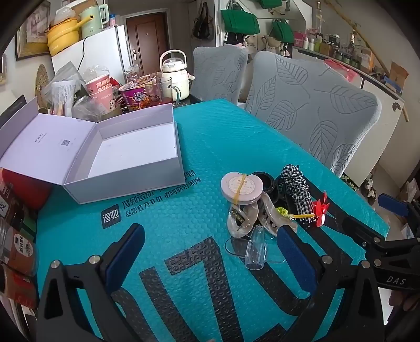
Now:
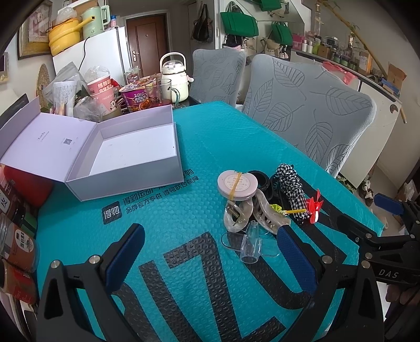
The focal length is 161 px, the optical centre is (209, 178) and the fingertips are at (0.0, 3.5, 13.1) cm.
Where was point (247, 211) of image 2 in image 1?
[252, 215]
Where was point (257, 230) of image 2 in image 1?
[263, 234]
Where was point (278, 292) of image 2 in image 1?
[283, 298]
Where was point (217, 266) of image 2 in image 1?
[221, 273]
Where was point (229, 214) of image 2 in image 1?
[233, 218]
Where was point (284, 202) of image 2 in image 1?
[290, 205]
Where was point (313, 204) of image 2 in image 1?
[320, 207]
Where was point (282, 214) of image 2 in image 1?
[289, 219]
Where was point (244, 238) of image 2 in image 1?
[249, 244]
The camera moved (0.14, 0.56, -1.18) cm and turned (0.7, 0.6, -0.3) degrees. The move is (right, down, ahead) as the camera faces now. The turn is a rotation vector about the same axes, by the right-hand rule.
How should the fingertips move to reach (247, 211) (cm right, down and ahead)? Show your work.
Match in image 1: (252, 215)
Lens distortion: small
Corrected for the turn = (252, 215) rotated by (-0.7, -0.6, 0.3) degrees = (250, 217)
Parallax in y = 217 - 211 = 6 px, too small to triangulate
Depth by eye: about 19.6 cm
Right of the camera: about 4.9 cm
Down from the camera: about 4.2 cm
Offset = (right, down, depth) - fingertips = (4.9, 4.2, 19.6) - (0.0, 3.5, 13.1) = (4.9, 0.7, 6.5) cm
Is that point where the fingertips would close? no
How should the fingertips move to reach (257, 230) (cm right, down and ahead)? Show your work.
Match in image 1: (263, 234)
Lens distortion: small
Corrected for the turn = (263, 234) rotated by (-0.7, -0.6, 0.3) degrees = (261, 236)
Parallax in y = 236 - 230 = 6 px, too small to triangulate
Depth by eye: about 19.5 cm
Right of the camera: about 6.3 cm
Down from the camera: about 6.7 cm
Offset = (right, down, depth) - fingertips = (6.3, 6.7, 19.5) - (0.0, 3.5, 13.1) = (6.3, 3.2, 6.4) cm
Is that point where the fingertips would close? no
